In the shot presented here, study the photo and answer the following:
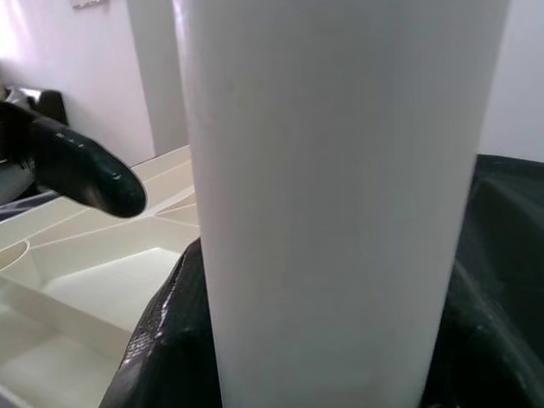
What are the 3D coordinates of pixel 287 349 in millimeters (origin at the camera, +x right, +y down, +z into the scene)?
(2, 22, 53)

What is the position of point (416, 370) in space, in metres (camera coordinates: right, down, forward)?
(0.024, 0.027, 0.057)

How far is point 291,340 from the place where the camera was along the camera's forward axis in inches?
2.07

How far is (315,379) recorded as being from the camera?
0.055 m

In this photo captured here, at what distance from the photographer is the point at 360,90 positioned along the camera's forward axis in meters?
0.043

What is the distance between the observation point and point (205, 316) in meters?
0.059

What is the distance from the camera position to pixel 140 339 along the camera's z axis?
58 millimetres

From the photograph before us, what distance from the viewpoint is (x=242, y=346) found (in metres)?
0.055

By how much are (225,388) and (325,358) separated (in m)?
0.019

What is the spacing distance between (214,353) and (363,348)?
0.024 metres

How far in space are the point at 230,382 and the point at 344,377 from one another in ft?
0.061

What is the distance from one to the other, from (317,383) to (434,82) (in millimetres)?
47

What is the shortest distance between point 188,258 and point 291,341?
28 millimetres

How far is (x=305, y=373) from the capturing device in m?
0.054

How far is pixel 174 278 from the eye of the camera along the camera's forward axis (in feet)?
0.218

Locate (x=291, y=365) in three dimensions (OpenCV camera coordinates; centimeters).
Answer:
(0.3, 2.5, 5.4)

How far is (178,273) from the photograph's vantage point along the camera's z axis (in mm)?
68
